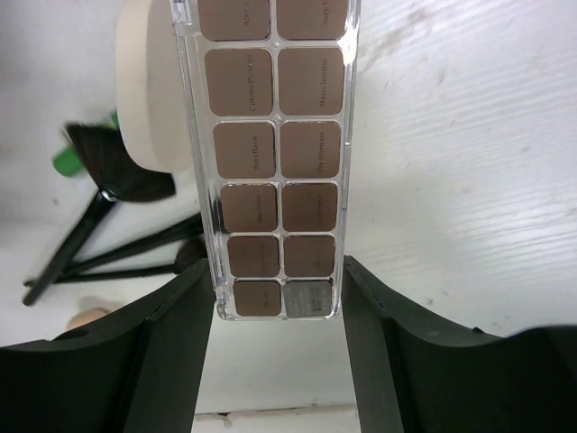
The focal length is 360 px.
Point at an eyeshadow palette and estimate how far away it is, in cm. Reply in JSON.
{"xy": [267, 65], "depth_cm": 10.1}
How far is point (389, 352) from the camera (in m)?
0.074
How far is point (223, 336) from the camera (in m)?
0.274
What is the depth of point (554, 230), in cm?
19.6
